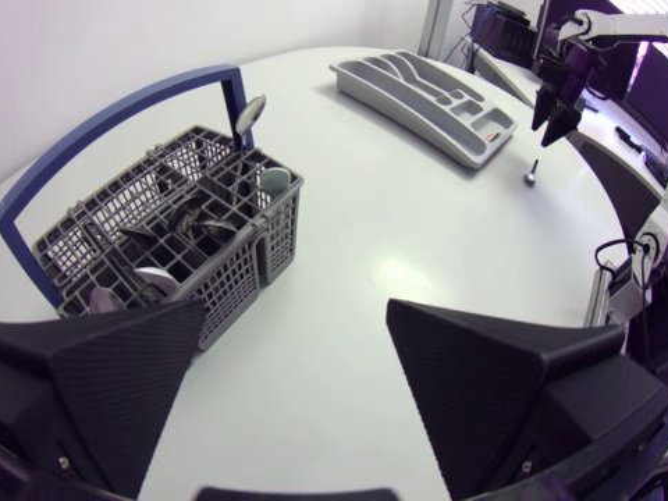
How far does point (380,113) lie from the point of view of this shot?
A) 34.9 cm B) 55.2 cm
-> B)
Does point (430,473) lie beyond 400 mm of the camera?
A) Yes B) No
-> B)
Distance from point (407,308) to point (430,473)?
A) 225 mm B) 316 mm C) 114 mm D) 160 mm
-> A)
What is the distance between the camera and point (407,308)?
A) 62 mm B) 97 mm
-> B)
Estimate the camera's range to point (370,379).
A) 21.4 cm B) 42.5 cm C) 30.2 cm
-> C)
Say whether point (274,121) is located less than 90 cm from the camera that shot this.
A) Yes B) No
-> A)
